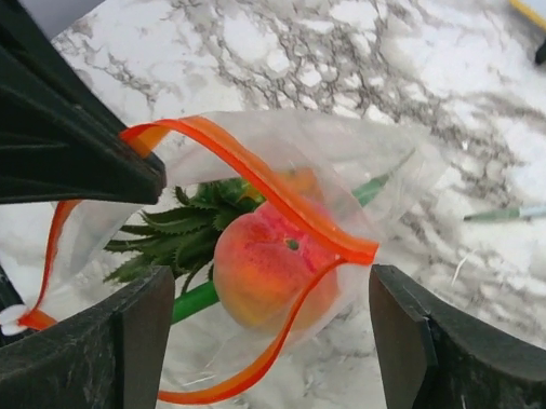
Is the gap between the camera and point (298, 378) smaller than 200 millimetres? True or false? false
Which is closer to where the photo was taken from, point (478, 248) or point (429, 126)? Point (478, 248), I think.
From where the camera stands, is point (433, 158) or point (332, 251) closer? I'd say point (332, 251).
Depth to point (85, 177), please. I'd estimate 178 millimetres.
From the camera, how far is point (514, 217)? It's roughly 388 millimetres from the lens.
